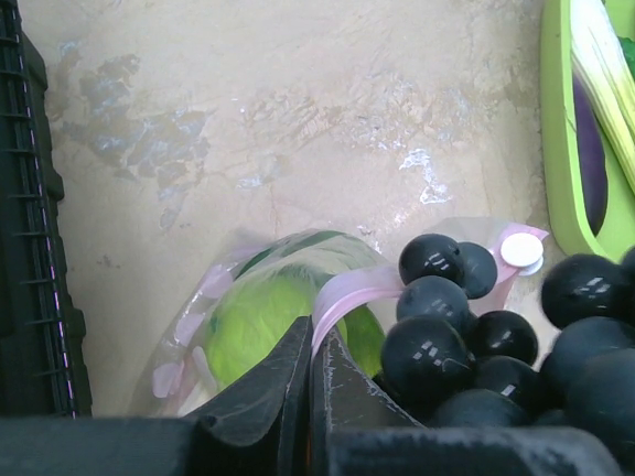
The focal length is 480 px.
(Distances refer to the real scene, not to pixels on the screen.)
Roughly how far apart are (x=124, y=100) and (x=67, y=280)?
169 mm

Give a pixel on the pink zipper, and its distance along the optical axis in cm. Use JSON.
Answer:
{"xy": [364, 289], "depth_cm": 14.6}

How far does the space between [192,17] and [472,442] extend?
0.51 metres

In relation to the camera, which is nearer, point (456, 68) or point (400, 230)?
point (400, 230)

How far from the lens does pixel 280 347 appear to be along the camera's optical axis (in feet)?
0.38

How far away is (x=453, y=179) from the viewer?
17.95 inches

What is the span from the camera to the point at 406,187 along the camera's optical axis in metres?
0.45

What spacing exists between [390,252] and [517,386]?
0.33m

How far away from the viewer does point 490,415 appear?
0.10 meters

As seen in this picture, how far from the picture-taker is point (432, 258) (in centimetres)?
13.6

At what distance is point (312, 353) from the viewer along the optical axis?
0.11m

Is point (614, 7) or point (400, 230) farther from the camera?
point (614, 7)

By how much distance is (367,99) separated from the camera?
1.527ft

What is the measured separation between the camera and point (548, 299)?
0.391 ft

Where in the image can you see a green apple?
[254,318]

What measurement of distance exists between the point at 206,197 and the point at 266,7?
204mm

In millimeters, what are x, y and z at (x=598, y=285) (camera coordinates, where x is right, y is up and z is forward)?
(68, -12, 110)

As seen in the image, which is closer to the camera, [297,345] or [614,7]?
[297,345]

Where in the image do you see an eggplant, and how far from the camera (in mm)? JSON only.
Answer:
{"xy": [590, 164], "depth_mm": 421}

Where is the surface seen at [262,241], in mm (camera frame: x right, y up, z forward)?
(-48, -4, 429)
